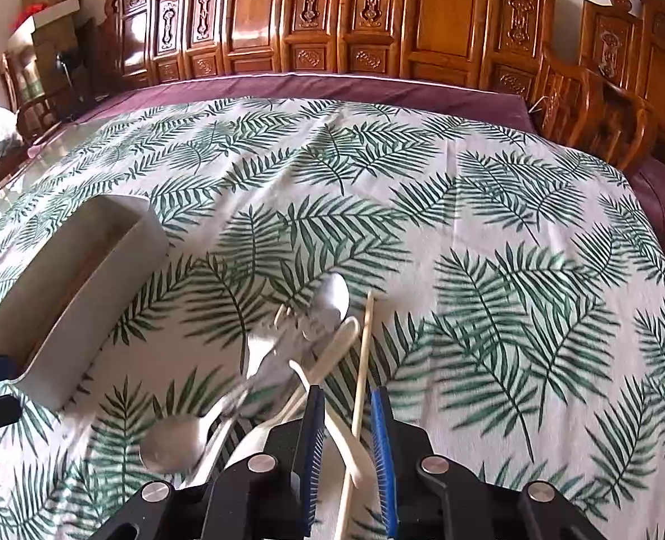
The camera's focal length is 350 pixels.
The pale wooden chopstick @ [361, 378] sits 218 mm from the camera.
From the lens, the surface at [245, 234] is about 325 mm away.
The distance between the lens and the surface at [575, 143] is 508 mm.
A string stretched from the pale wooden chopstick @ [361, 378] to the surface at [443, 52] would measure 1124 mm.
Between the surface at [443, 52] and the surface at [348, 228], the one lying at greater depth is the surface at [443, 52].
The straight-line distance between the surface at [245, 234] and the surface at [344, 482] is 236 mm.
